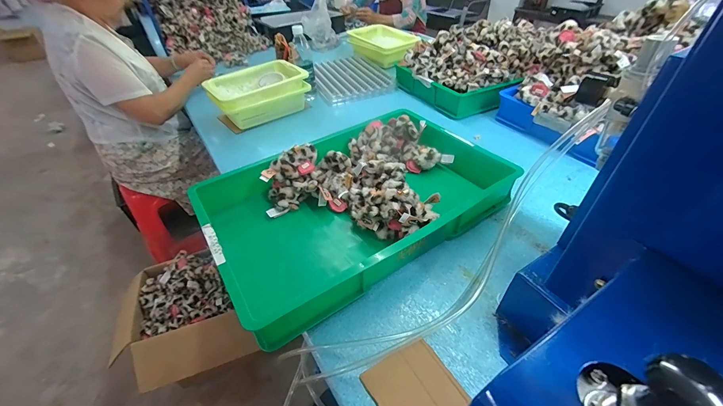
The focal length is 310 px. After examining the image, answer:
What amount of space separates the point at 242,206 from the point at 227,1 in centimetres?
137.0

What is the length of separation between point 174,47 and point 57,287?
1300mm

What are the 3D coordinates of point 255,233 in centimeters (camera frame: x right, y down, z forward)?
(-21.6, 6.3, 62.5)

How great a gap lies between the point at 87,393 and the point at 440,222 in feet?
4.610

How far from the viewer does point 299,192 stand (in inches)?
25.70

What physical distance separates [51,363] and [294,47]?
60.22 inches

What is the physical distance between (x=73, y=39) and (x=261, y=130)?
0.576m

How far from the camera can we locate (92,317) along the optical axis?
133.9 cm

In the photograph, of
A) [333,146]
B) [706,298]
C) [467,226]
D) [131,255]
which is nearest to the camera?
[706,298]

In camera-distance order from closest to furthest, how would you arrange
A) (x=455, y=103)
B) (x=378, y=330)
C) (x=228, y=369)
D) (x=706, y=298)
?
(x=706, y=298) → (x=378, y=330) → (x=455, y=103) → (x=228, y=369)

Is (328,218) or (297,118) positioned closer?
(328,218)

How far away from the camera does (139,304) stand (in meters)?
1.005

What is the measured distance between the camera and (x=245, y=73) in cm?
100.7

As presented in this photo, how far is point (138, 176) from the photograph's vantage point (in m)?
1.164

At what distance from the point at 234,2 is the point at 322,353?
172.9cm

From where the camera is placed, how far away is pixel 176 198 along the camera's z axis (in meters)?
1.275

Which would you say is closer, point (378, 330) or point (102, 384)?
point (378, 330)

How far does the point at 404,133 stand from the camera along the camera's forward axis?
766mm

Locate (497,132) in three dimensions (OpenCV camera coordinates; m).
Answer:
(0.399, -0.206, 0.899)

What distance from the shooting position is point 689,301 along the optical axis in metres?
0.158

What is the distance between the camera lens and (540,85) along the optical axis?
0.797 meters

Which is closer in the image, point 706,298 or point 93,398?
point 706,298

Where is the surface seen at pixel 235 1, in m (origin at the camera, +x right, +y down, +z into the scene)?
(-0.628, -1.007, 1.530)
